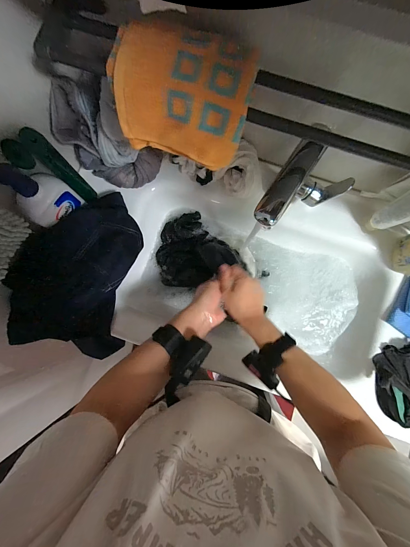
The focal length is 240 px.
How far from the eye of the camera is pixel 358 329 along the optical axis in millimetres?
532

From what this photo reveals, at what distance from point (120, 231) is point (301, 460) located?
19.85 inches

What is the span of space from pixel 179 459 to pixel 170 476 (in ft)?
0.056

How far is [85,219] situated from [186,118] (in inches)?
12.25

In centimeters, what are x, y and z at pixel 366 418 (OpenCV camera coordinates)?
(20.4, 18.2, 30.4)

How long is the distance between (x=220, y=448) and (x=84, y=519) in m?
0.141

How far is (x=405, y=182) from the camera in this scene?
417mm

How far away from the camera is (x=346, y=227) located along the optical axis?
1.811 ft

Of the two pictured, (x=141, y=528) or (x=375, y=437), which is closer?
(x=141, y=528)

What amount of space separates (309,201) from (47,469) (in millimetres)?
544

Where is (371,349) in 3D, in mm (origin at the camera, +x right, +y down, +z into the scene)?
(346, 158, 501)

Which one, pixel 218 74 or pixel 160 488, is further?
pixel 218 74

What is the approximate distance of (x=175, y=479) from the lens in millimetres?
214

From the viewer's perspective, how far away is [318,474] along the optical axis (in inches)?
9.83

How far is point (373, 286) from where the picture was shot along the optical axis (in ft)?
1.738

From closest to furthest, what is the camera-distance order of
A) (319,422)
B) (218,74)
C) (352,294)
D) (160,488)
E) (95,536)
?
(95,536) < (160,488) < (218,74) < (319,422) < (352,294)

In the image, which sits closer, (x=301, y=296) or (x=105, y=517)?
(x=105, y=517)

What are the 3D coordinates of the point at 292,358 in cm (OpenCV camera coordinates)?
(13.3, 12.8, 36.5)

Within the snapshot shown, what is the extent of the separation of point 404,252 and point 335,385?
1.097 ft

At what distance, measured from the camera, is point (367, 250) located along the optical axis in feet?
1.770

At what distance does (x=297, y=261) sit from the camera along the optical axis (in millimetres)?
598

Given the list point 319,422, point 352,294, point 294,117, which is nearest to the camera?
point 319,422

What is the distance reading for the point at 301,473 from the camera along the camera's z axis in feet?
0.802
